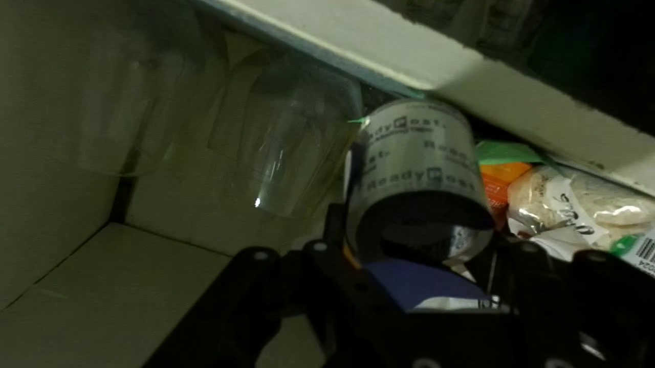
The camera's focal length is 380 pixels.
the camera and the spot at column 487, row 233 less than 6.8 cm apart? No.
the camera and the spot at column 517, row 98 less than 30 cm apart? Yes.
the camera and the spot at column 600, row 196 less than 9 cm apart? No.
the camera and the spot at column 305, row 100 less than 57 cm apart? Yes.
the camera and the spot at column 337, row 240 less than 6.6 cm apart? No.
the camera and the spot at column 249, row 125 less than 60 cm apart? Yes.
